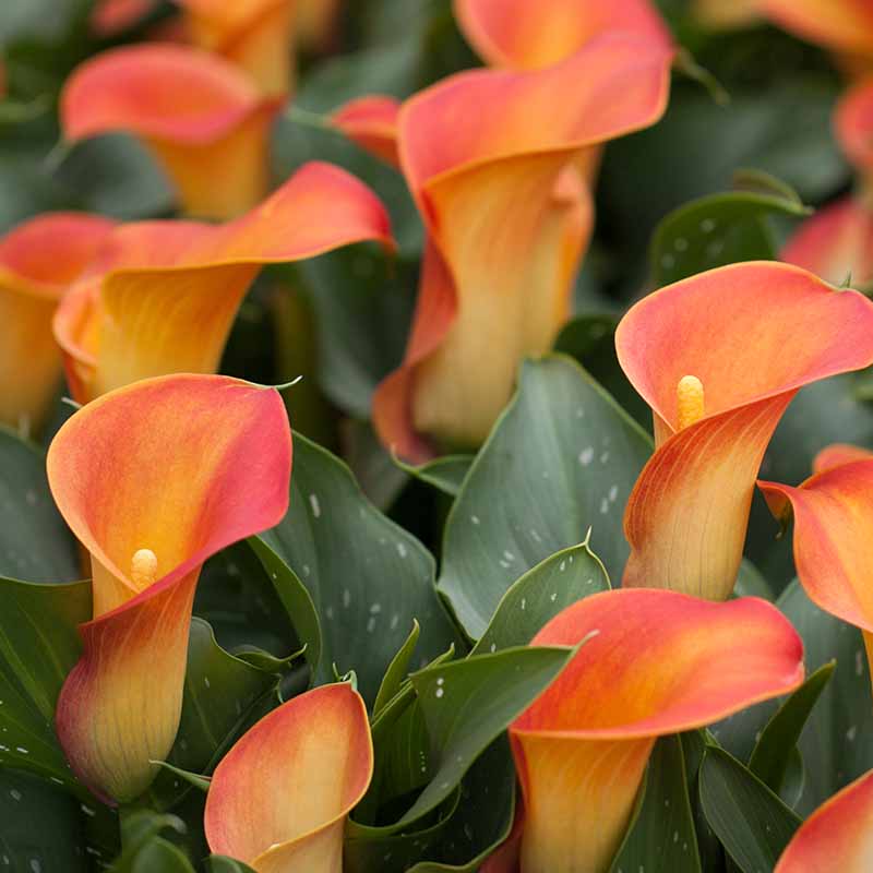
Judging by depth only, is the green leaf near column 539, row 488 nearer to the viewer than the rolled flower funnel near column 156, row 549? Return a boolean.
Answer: False
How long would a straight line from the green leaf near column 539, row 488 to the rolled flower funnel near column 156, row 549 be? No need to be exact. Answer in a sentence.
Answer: The estimated distance from the rolled flower funnel near column 156, row 549 to the green leaf near column 539, row 488 is 12 cm.
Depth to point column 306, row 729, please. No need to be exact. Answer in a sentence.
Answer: The z-distance from the camera to point column 306, row 729 is 51 cm.
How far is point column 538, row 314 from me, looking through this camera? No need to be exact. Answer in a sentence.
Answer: Point column 538, row 314 is at a depth of 68 cm.
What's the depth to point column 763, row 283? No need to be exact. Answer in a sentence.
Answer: Along the camera's viewing axis, point column 763, row 283 is 55 cm out.
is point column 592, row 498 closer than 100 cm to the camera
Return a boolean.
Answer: True
